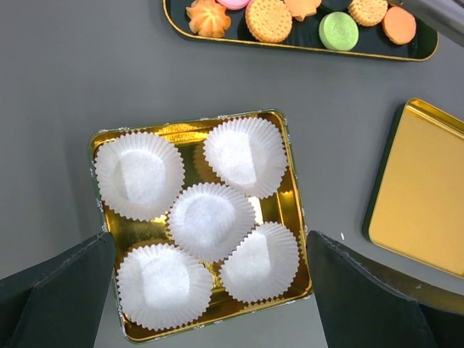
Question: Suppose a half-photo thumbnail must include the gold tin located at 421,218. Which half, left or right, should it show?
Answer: right

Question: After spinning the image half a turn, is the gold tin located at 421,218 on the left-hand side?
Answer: yes

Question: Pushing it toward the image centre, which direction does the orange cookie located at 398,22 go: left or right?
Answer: left

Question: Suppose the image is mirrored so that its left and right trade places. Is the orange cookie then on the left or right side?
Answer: left

